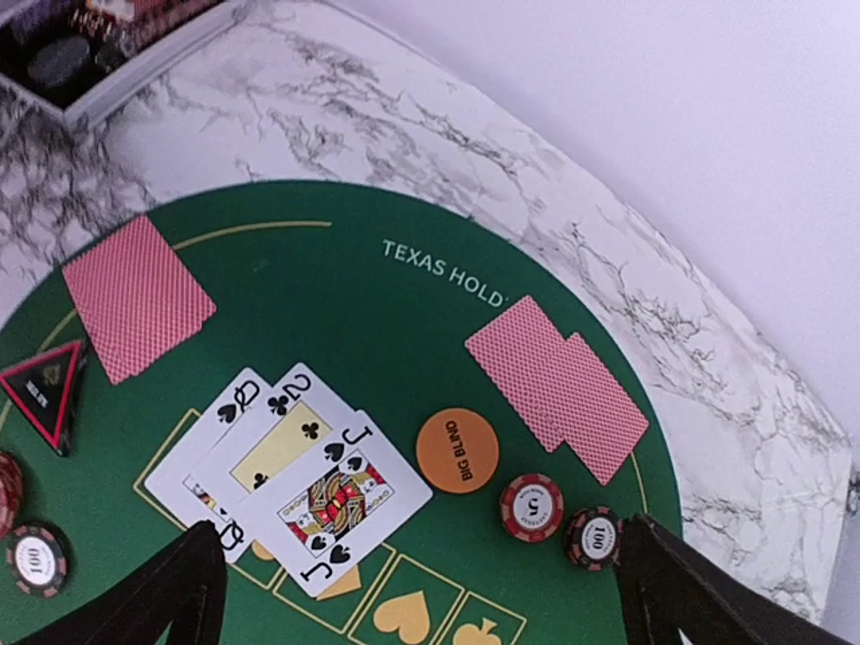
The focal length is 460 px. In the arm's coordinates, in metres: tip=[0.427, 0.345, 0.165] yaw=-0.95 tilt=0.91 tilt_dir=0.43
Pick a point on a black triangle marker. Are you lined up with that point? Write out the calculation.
Black triangle marker: pixel (40, 383)
Where the gripper would land, going straight down: (353, 534)
Error right in the picture ≈ -0.182 m
Error up in the picture ≈ 0.059 m
Picture right, in the arm's axes = (cos(yaw), sin(yaw)) = (cos(-0.95), sin(-0.95)) = (0.582, -0.813)
Picture up, in the arm's axes = (-sin(yaw), cos(yaw)) = (0.813, 0.582)
Move = error right × picture right + error up × picture up = -0.182 × (0.582, -0.813) + 0.059 × (0.813, 0.582) = (-0.058, 0.182) m
Target = tip + move = (0.427, 0.345) + (-0.058, 0.182) = (0.369, 0.527) m
Distance to move = √((-0.058)² + 0.182²) = 0.191 m
Lined up (within 0.02 m)? 0.191 ≥ 0.02, so no
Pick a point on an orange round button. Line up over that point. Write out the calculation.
Orange round button: pixel (458, 444)
Where the gripper would land, going straight down: (353, 534)
Error right in the picture ≈ 0.057 m
Error up in the picture ≈ 0.051 m
Picture right, in the arm's axes = (cos(yaw), sin(yaw)) = (cos(-0.95), sin(-0.95)) = (0.582, -0.813)
Picture up, in the arm's axes = (-sin(yaw), cos(yaw)) = (0.813, 0.582)
Move = error right × picture right + error up × picture up = 0.057 × (0.582, -0.813) + 0.051 × (0.813, 0.582) = (0.075, -0.017) m
Target = tip + move = (0.427, 0.345) + (0.075, -0.017) = (0.502, 0.328) m
Distance to move = √(0.075² + (-0.017)²) = 0.077 m
Lined up to begin with (within 0.02 m)? 0.077 ≥ 0.02, so no
